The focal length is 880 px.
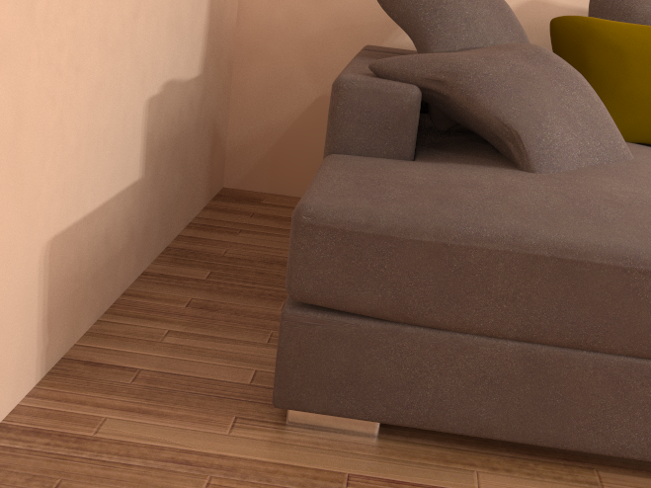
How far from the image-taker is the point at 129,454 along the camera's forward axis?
1.93 metres

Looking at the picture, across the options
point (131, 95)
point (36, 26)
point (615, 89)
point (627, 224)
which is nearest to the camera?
point (36, 26)

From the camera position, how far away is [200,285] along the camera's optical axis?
290 cm

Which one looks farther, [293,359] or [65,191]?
[65,191]

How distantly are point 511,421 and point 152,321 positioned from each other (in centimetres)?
111

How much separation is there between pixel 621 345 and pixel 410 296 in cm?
48

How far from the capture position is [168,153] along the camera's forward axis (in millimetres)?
3070

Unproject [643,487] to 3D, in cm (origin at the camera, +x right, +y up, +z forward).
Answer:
(73, -56, 201)

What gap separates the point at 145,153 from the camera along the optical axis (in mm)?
2799

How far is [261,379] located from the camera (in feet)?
7.60

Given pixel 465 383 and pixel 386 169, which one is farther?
pixel 386 169

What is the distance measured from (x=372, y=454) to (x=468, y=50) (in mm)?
1352

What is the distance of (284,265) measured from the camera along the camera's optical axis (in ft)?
10.4

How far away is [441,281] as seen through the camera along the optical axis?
1.93m

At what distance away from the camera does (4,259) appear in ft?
6.20

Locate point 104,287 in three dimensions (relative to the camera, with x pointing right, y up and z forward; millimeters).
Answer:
(-643, -127, 2584)

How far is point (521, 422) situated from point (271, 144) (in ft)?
7.56

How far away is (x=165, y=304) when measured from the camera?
2.72 metres

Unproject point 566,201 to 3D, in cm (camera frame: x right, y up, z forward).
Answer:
(58, 10, 209)

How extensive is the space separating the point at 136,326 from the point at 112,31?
0.83 meters

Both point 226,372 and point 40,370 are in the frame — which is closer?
point 40,370

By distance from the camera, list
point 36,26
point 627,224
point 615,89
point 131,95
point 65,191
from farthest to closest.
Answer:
point 615,89
point 131,95
point 65,191
point 627,224
point 36,26

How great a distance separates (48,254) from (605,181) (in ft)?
4.70
